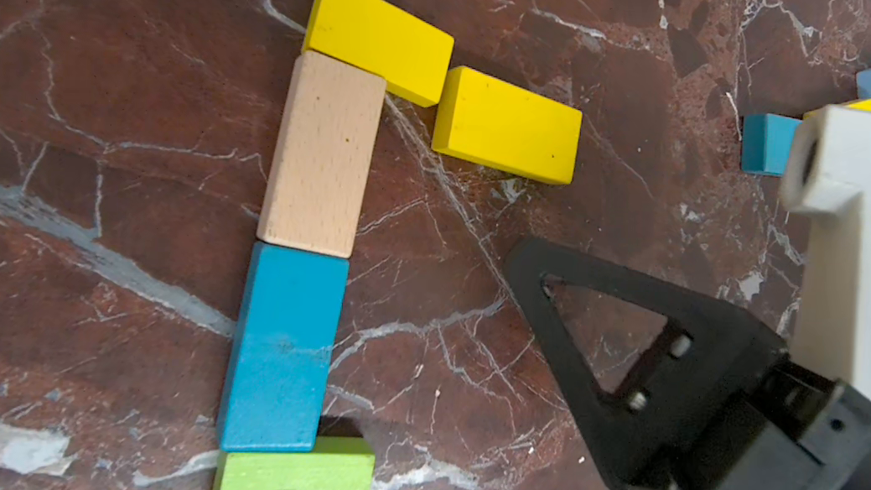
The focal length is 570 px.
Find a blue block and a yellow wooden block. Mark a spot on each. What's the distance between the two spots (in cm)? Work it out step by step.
Blue block: pixel (274, 395), depth ≈ 17.9 cm
Yellow wooden block: pixel (358, 31), depth ≈ 19.3 cm
Offset in the image plane ≈ 11.4 cm
Depth offset = 19.3 - 17.9 = 1.4 cm
Straight-line distance = √(offset in the image plane² + depth offset²) = √(11.4² + 1.4²) = 11.5 cm
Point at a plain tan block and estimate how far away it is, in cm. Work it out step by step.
Position in the image: (335, 94)
Edges: (302, 249), (342, 63)
Size in the image = √((342 - 302)² + (249 - 63)²) = 190 px
Actual size ≈ 5.9 cm
Distance = focal length · actual size / size in the image = 570 · 5.9 / 190 = 17.7 cm
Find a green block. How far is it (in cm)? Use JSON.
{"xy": [324, 475], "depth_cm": 18.9}
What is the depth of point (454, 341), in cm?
22.8
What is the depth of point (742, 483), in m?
0.141
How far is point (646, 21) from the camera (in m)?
0.278
